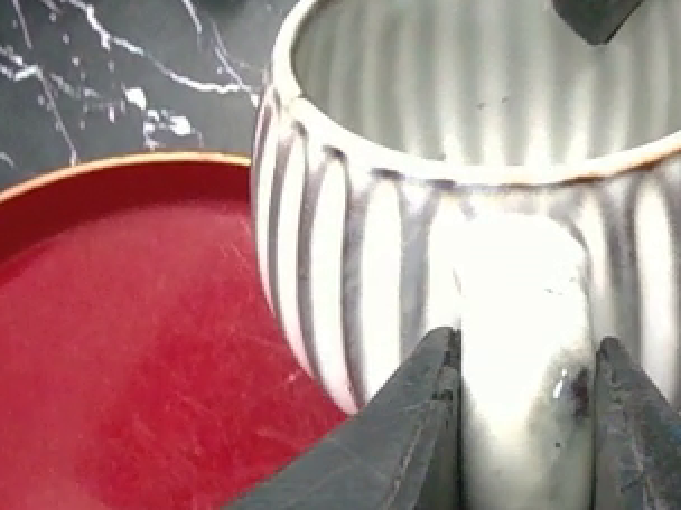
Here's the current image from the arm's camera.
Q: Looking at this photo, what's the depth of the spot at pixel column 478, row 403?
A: approx. 12.0 cm
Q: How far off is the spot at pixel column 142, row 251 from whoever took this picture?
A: approx. 35.9 cm
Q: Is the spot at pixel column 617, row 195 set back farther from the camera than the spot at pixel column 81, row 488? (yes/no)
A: no
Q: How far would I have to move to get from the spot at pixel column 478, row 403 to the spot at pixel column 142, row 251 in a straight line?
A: approx. 25.4 cm
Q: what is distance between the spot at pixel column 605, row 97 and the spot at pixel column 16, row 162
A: approx. 25.9 cm
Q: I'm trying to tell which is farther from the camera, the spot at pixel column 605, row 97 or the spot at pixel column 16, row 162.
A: the spot at pixel column 16, row 162
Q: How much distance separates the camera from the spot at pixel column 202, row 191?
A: approx. 34.8 cm
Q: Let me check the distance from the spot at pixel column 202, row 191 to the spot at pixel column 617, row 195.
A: approx. 23.0 cm
